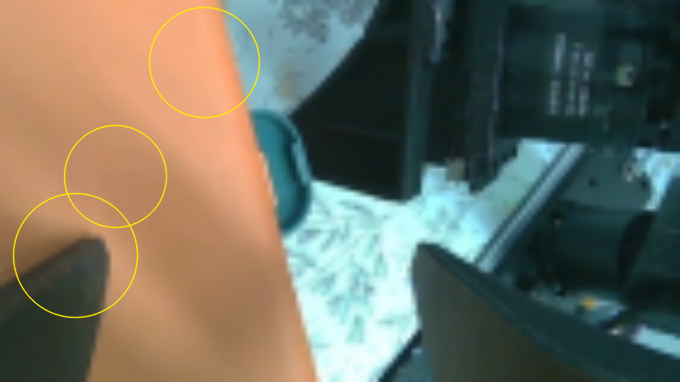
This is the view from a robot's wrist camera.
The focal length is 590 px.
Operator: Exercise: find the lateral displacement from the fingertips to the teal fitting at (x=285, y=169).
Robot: 0.8 centimetres right.
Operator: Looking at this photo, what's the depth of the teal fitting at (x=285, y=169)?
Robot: That's 22.9 centimetres.
